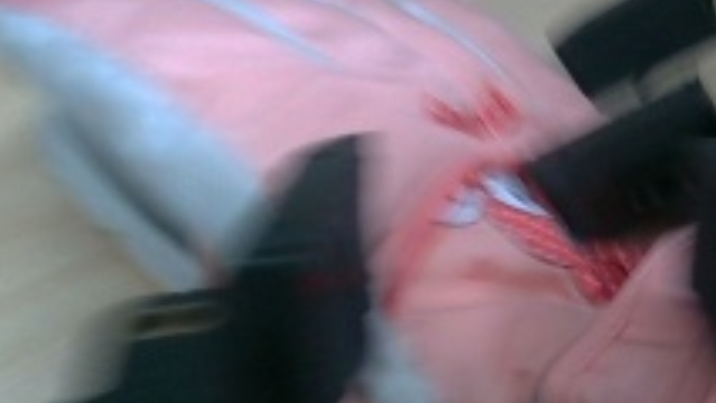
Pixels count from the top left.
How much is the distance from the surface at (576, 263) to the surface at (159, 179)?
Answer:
8.3 cm.
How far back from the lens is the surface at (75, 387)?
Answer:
17.7 cm.
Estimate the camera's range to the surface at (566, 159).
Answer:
14.0 cm.
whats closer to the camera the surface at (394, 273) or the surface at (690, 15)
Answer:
The surface at (394, 273).
